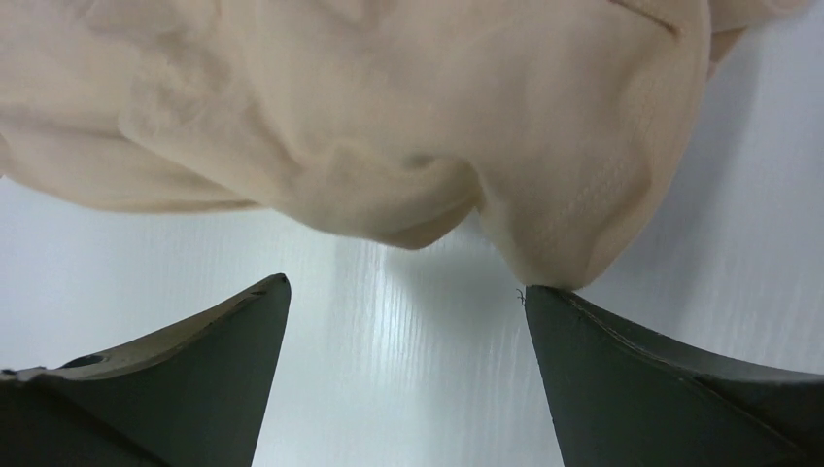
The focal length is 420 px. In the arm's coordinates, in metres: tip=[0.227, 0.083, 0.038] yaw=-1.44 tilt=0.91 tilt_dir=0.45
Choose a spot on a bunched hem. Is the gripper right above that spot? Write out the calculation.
Bunched hem: at (555, 234)
Spot straight below the gripper: (434, 273)
Offset right in the picture ≈ 0.050 m
Offset up in the picture ≈ 0.018 m
Picture right, in the arm's axes = (cos(yaw), sin(yaw)) = (cos(-1.44), sin(-1.44)) = (0.130, -0.991)
Picture up, in the arm's axes = (-sin(yaw), cos(yaw)) = (0.991, 0.130)
Move = offset right * picture right + offset up * picture up = 0.050 * (0.130, -0.991) + 0.018 * (0.991, 0.130) = (0.024, -0.047) m
Goal = tip + move = (0.227, 0.083) + (0.024, -0.047) = (0.251, 0.036) m
Length of the move = sqrt(0.024^2 + (-0.047)^2) = 0.053 m
Lined up (within 0.02 m)? 0.053 >= 0.02, so no
